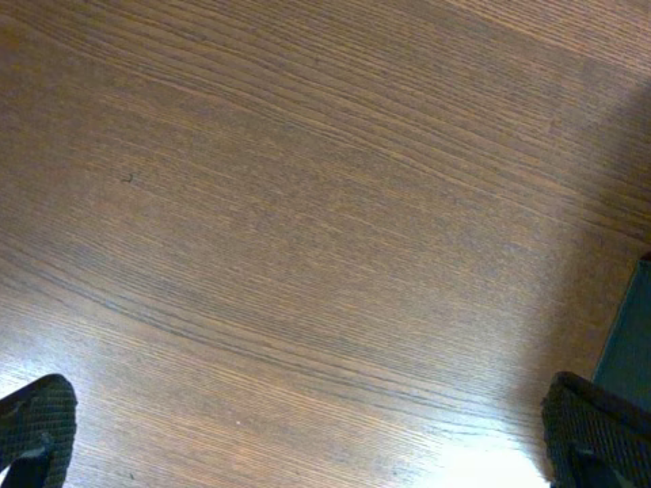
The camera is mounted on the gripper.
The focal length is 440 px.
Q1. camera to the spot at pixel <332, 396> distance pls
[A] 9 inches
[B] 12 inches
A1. B

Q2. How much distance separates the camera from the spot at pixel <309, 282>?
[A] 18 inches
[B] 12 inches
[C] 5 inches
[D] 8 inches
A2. B

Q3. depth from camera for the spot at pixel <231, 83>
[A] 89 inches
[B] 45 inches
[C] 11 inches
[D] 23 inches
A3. C

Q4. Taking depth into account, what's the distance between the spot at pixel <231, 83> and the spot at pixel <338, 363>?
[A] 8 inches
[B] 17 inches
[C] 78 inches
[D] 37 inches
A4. A

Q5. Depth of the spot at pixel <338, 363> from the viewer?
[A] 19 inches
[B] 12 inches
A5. B

